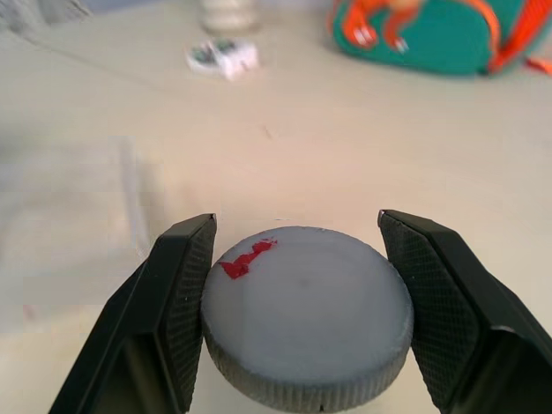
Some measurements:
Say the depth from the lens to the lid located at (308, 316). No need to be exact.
7 centimetres.
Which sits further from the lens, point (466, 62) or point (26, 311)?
Point (466, 62).
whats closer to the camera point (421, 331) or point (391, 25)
Point (421, 331).
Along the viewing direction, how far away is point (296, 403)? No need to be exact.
6 centimetres.
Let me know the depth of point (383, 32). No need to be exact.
40 centimetres.
